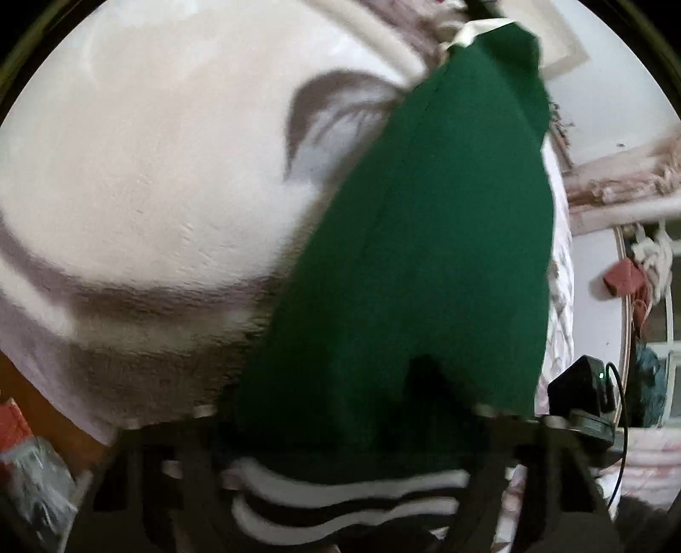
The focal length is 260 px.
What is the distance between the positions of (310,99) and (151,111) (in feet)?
0.300

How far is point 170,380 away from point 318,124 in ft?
0.494

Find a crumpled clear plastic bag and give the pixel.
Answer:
(41, 481)

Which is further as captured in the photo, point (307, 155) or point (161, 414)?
point (307, 155)

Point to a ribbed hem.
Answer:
[349, 498]

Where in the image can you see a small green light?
[602, 376]

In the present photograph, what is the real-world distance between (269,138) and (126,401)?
0.143m

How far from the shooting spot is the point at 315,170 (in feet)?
0.422

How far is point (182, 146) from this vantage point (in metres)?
0.094

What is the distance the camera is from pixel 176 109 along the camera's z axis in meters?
0.092

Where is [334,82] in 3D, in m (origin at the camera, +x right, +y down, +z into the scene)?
(-0.004, -0.136, 0.140)

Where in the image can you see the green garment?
(426, 238)

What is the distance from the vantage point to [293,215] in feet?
0.398

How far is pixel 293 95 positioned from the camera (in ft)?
0.407

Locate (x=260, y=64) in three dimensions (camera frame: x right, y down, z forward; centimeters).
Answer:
(-4.9, -13.5, 11.4)

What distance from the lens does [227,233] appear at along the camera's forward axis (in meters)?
0.105

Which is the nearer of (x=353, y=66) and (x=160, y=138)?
(x=160, y=138)

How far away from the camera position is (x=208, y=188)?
101 millimetres

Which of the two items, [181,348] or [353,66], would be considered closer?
[181,348]

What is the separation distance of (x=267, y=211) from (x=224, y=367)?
72mm

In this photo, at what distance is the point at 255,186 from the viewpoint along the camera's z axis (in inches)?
4.42
